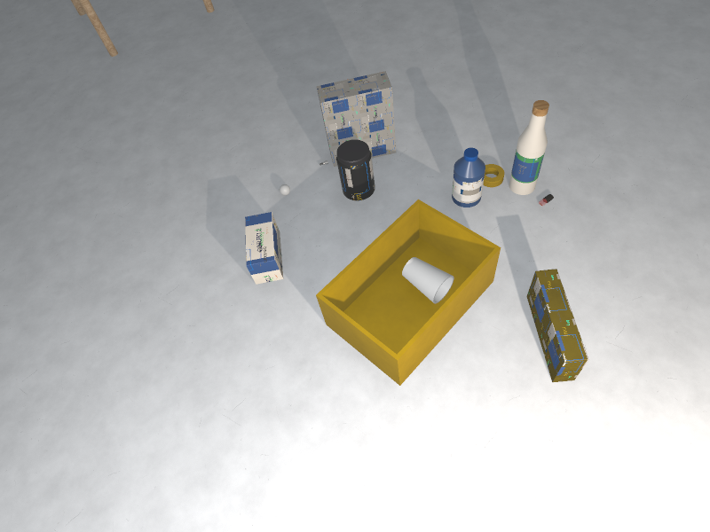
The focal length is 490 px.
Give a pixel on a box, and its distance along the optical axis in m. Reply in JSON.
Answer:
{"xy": [359, 113], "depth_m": 1.150}

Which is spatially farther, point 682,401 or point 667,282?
point 667,282

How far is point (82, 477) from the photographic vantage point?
2.928 ft

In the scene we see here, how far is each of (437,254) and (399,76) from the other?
0.66 m

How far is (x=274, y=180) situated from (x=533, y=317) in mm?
714

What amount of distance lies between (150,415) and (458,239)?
0.70 metres

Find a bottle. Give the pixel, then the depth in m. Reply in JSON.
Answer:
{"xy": [468, 179], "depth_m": 1.068}

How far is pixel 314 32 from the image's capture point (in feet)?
5.38

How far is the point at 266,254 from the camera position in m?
1.04

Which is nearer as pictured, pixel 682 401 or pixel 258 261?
pixel 682 401

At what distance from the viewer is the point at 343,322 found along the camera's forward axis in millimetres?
901

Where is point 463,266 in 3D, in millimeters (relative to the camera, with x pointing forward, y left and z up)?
(1050, -233, -1)

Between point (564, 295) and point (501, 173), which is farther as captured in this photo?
point (501, 173)

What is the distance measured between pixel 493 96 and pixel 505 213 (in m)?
0.42

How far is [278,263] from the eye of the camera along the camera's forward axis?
1056mm

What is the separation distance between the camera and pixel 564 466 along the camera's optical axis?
81.2 centimetres

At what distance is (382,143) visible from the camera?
123.6 cm

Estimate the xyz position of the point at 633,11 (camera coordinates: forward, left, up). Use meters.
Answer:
(1.499, -0.851, 0.778)

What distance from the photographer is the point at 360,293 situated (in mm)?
1035
